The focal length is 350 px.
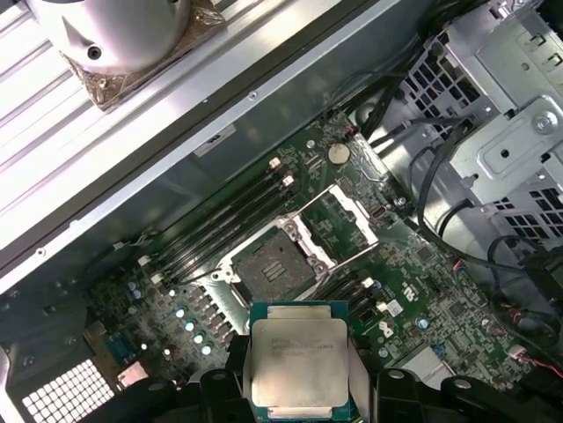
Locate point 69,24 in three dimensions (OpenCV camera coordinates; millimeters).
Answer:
(-179, -162, 294)

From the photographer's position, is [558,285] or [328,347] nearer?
[328,347]

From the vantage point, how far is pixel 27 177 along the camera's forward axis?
36.0 centimetres

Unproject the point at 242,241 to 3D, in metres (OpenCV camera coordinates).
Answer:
(-0.034, 0.024, 0.327)

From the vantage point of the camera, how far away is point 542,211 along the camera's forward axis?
0.280 m

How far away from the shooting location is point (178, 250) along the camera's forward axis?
1.069 ft

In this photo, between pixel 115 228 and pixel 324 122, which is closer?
pixel 115 228

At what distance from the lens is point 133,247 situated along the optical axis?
12.35 inches

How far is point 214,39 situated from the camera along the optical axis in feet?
1.195

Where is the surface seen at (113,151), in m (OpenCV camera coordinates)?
(-0.173, -0.067, 0.361)

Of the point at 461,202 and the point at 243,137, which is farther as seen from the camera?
the point at 461,202

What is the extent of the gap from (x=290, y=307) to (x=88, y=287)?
241 millimetres

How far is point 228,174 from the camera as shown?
31.3 centimetres

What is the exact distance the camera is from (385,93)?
0.339 meters

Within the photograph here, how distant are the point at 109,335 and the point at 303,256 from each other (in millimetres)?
194

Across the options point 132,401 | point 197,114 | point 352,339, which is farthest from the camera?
point 197,114

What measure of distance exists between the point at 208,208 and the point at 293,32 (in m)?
0.205

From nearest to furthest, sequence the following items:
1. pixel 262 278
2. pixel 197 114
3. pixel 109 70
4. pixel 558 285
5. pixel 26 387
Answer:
pixel 197 114 < pixel 26 387 < pixel 558 285 < pixel 262 278 < pixel 109 70

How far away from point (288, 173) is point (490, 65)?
17.9cm

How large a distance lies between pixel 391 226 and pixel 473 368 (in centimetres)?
15.0

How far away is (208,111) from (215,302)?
197mm

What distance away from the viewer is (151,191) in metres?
0.230

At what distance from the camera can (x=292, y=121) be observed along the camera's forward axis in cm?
29.6
